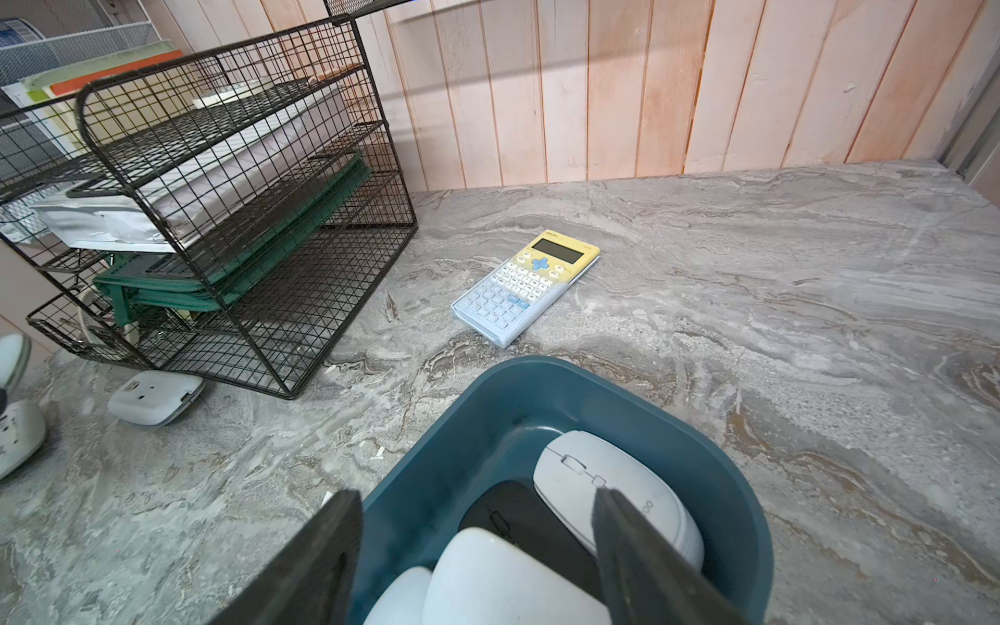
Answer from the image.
Please estimate how far the black mouse at pixel (506,514) lies ahead of the gripper tips along its pointing axis.
Answer: 0.078 meters
In the wrist-mounted camera's frame, is an up or a down shift needed to point at the black mouse at pixel (506,514)?
Answer: down
my fingertips and the box at pixel (434,450), less than 0.17 meters apart? (Y/N)
Answer: Y
